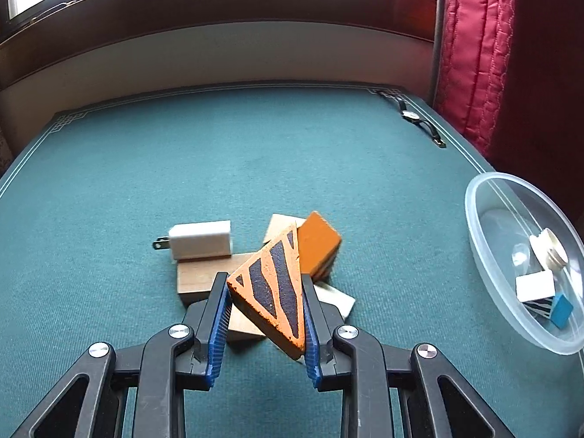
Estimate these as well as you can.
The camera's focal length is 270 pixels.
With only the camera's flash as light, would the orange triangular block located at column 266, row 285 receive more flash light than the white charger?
yes
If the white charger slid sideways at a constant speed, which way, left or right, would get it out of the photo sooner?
left
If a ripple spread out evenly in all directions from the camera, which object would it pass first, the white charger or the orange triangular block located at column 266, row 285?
the orange triangular block
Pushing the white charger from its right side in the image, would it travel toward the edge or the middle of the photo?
the edge
